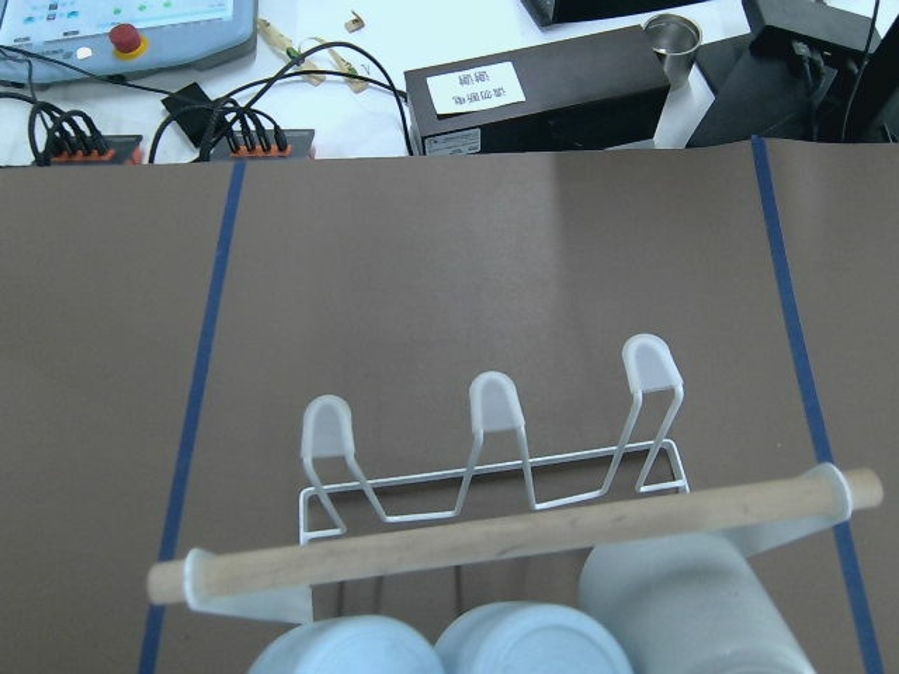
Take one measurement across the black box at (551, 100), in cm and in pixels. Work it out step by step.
True size ≈ 22.7 cm
Endpoints: (413, 128), (665, 77)
Size in pixels = √((665 - 413)² + (128 - 77)²) = 257 px
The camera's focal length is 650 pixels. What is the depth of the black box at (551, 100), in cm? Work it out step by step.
Depth = focal length × true size / size in pixels = 650 × 22.7 / 257 = 57.4 cm
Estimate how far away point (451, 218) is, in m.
0.480
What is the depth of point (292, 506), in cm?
39.7
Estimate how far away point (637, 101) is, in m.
0.576
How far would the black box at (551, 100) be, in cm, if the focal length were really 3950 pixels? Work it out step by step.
Depth = focal length × true size / size in pixels = 3950 × 22.7 / 257 = 348.9 cm
